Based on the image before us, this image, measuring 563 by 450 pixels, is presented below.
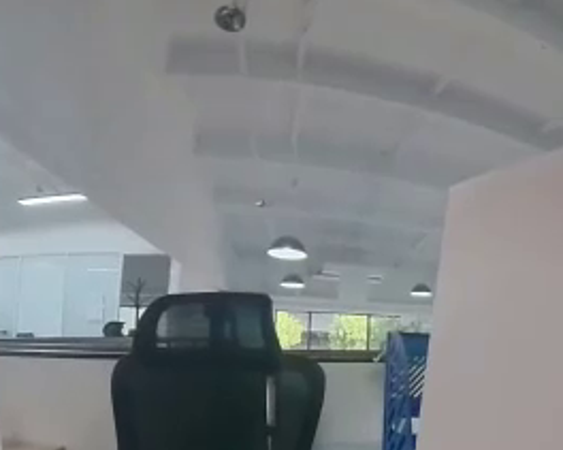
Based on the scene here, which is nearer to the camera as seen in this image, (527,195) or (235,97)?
(527,195)

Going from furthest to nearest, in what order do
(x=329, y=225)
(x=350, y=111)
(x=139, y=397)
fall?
1. (x=329, y=225)
2. (x=350, y=111)
3. (x=139, y=397)

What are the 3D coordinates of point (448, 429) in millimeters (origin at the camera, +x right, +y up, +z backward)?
(134, -172, -211)

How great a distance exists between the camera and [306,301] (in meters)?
6.468

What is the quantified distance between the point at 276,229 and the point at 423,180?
2.595 meters

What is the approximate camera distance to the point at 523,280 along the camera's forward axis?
8.01 inches

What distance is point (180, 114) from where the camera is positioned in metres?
4.241

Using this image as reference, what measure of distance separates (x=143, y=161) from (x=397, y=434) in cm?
436.1

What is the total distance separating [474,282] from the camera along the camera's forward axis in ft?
0.834

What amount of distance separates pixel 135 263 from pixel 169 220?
1041 mm

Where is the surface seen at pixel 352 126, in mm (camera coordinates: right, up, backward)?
(792, 1208, -4057)

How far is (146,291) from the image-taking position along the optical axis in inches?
210.10

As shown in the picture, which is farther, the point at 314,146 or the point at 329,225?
the point at 329,225

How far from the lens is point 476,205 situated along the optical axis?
283 mm

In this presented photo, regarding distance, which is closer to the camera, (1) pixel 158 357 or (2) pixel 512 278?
(2) pixel 512 278

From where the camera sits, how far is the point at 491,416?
0.176 metres

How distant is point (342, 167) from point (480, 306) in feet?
14.806

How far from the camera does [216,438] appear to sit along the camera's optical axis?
650 mm

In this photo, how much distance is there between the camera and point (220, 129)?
14.673ft

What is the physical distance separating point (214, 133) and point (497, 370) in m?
4.667

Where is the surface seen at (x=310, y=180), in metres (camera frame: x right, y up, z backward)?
(0.394, 0.646, -4.945)

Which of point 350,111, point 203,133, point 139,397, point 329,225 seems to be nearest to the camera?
point 139,397

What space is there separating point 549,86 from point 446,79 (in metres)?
1.038
